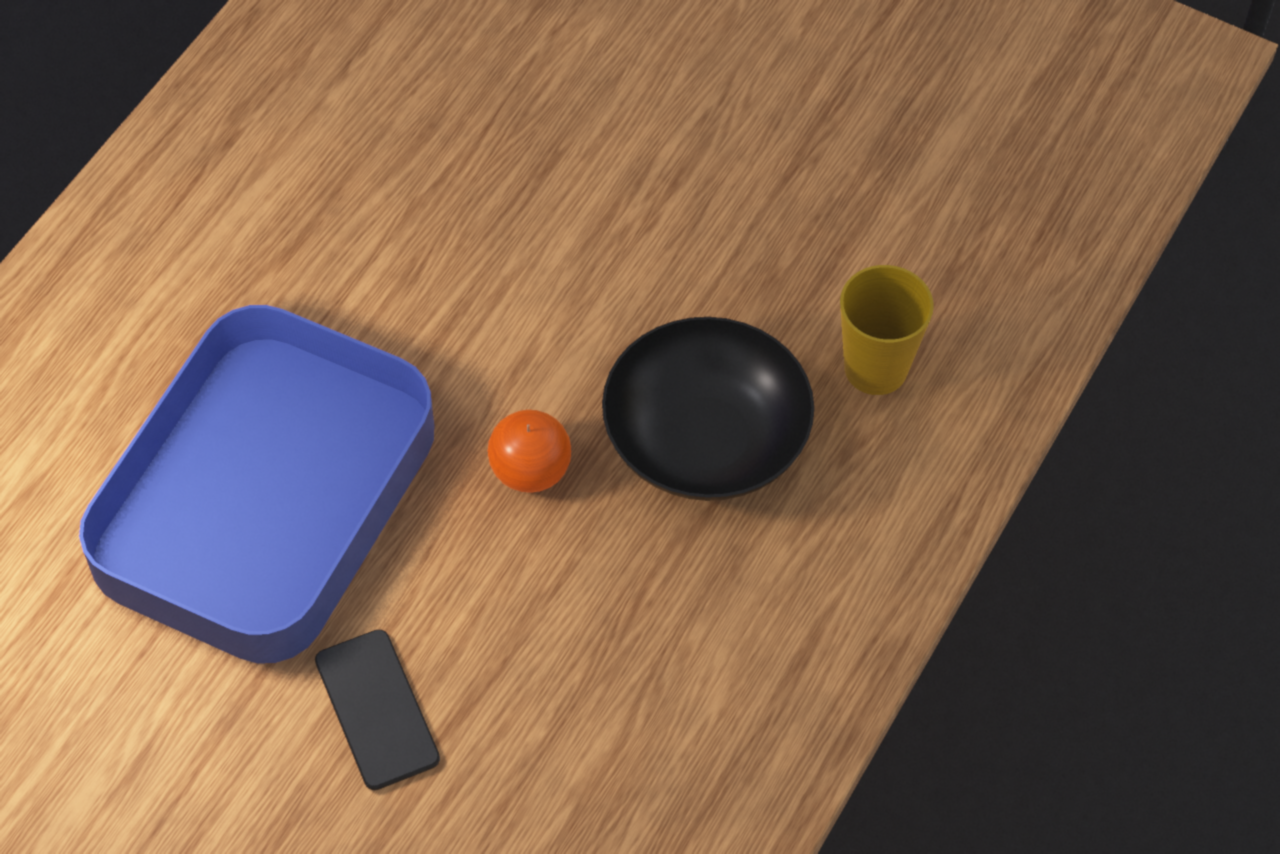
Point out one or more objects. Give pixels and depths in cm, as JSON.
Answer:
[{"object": "bin", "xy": [259, 483], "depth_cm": 235.8}, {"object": "phone", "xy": [377, 709], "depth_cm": 223.3}]

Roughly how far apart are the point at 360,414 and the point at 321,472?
72 millimetres

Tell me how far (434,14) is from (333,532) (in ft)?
2.07

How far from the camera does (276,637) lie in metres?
2.23

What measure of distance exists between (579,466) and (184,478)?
37.1cm

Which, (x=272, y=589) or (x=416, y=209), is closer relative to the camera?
(x=272, y=589)

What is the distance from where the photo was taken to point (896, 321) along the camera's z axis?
241.3 cm

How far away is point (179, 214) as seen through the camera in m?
2.52

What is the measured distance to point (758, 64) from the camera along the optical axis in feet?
8.63

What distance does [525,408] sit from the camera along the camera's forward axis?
2407 millimetres

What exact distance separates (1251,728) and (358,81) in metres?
1.31

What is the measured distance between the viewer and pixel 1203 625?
307.3cm

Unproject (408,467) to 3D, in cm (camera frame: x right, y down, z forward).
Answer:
(-21.6, 3.8, 233.8)

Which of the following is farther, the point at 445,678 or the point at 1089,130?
the point at 1089,130

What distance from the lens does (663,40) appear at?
2.65 metres

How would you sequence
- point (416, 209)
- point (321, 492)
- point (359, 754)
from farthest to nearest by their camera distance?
point (416, 209) > point (321, 492) > point (359, 754)

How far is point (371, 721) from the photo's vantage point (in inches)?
87.68

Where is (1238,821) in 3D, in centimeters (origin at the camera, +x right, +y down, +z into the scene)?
(70.1, 46.2, 294.0)
